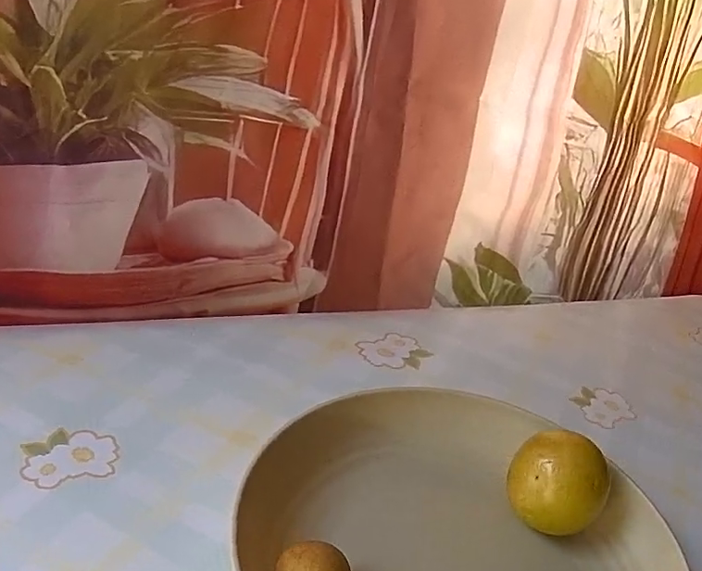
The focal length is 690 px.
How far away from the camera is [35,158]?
42.5 cm

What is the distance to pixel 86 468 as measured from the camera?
0.28 metres

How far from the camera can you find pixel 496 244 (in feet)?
2.05

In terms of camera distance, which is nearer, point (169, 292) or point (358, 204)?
point (169, 292)

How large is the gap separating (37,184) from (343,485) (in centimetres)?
29.4

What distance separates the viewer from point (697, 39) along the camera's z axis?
22.75 inches

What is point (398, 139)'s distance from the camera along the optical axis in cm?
53.2

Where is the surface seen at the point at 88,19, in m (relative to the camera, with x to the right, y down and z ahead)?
(-0.155, -0.175, 0.396)

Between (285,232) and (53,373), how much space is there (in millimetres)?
234

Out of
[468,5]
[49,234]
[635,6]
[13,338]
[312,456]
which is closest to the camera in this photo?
[312,456]

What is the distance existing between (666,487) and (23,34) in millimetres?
462

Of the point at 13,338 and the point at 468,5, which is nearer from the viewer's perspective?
the point at 13,338

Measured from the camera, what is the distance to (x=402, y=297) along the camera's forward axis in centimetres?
61.9

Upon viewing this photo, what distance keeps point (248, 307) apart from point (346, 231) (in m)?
0.10

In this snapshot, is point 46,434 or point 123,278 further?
point 123,278

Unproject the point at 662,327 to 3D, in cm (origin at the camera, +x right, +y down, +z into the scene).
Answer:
(25.9, 2.3, 53.5)

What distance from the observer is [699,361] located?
1.632 feet

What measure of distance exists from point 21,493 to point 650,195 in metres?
0.62

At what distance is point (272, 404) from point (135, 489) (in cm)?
9.2

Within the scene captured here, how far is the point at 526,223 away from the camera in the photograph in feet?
2.05

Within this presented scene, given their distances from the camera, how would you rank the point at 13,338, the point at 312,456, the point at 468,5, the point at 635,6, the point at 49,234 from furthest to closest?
the point at 635,6 > the point at 468,5 > the point at 49,234 > the point at 13,338 > the point at 312,456

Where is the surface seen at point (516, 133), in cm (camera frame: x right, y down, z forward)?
(14.2, -13.2, 57.1)

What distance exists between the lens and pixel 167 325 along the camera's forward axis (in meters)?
0.40
